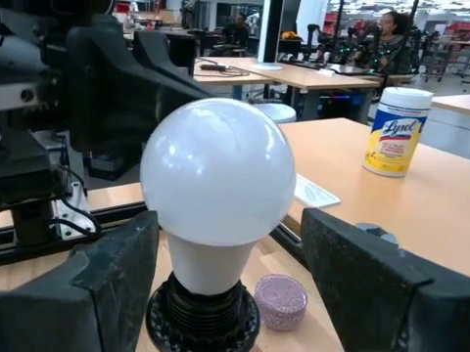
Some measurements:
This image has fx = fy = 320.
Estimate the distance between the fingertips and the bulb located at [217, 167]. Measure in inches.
The fingertips are 0.9in from the bulb located at [217, 167].
